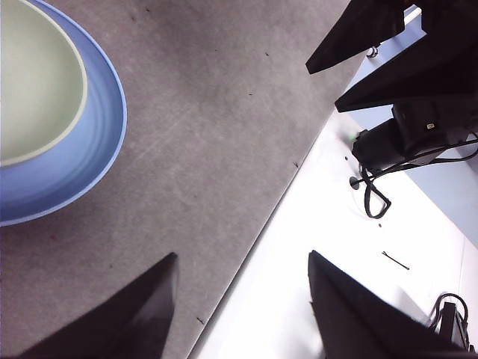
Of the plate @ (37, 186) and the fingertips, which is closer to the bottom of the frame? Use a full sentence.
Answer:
The fingertips are nearer the bottom of the frame than the plate @ (37, 186).
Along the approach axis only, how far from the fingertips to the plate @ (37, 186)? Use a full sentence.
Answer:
For the fingertips to be even with the plate @ (37, 186), the arm must advance 4.4 inches.
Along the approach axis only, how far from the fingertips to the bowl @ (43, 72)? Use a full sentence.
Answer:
For the fingertips to be even with the bowl @ (43, 72), the arm must advance 6.5 inches.
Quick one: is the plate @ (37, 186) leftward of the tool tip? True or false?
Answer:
true
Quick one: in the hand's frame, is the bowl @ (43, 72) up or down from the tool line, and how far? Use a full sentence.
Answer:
The TCP, moving up or down in gripper coordinates to center on the bowl @ (43, 72), needs to go 2.2 inches up.
